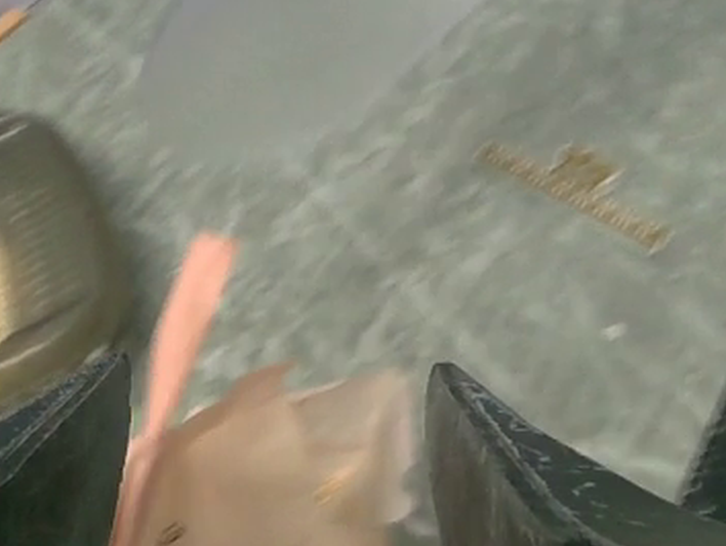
Is the spot at pixel (478, 220) out past 0.3 meters from the camera? Return a boolean.
True
Is the spot at pixel (329, 335) out past 0.4 meters from the camera? Return a boolean.
True
Is the spot at pixel (708, 374) out past 0.21 meters from the camera? Return a boolean.
True
Is the spot at pixel (411, 232) out past 1 meter from the camera? Return a boolean.
False
Is the spot at pixel (441, 196) out past 1 meter from the camera? Return a boolean.
False
Is the spot at pixel (286, 300) out past 1 meter from the camera? Return a boolean.
False
